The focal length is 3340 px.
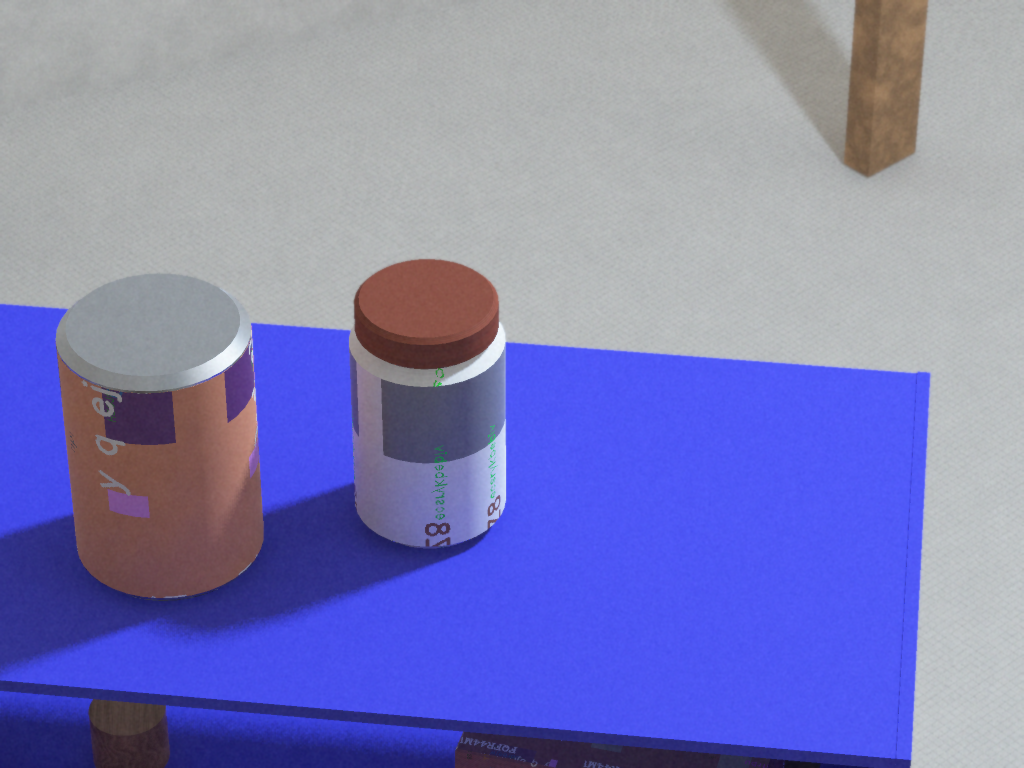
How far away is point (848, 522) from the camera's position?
4.406ft

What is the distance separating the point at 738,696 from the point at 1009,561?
2274mm

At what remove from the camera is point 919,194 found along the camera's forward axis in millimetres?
4039

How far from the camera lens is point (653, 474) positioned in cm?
136.8

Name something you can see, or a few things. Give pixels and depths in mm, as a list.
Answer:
- jar [428, 403]: 1279 mm
- cylinder [128, 734]: 1453 mm

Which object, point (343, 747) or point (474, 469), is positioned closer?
point (474, 469)

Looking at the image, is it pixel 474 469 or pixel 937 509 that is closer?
pixel 474 469

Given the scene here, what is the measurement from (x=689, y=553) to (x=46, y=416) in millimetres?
280

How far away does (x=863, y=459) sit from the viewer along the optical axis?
1.375 metres

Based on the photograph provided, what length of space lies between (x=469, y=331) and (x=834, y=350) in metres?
2.546

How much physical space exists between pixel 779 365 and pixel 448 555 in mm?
188

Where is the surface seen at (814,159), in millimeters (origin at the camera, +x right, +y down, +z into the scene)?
(371, -275, 4101)

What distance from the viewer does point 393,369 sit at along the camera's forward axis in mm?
1277

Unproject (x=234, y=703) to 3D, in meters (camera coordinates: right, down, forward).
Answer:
(-0.105, 0.120, 1.260)

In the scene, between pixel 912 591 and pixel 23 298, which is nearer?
pixel 912 591

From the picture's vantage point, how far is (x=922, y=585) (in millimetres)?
3462

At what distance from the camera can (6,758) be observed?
148.2 cm

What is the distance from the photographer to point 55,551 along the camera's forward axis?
1.329 m
